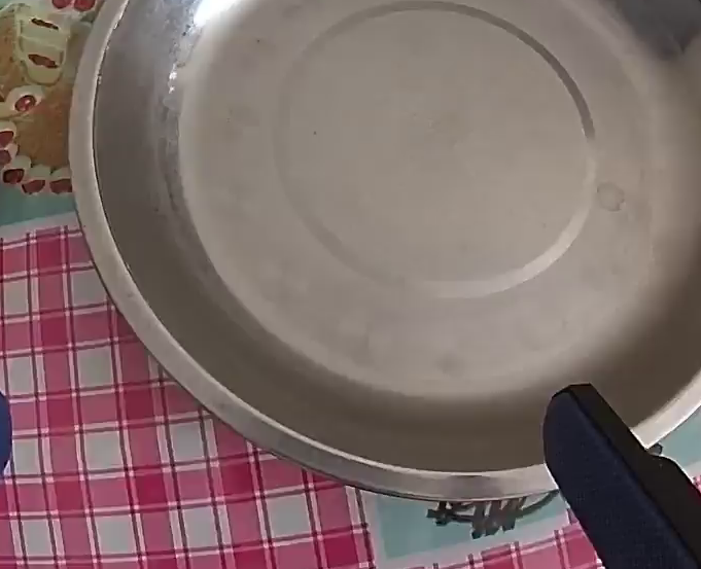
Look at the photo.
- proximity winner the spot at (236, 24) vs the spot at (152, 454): the spot at (152, 454)
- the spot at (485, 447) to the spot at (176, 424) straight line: 0.090m
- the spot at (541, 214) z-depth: 0.206m
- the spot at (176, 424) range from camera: 0.182m
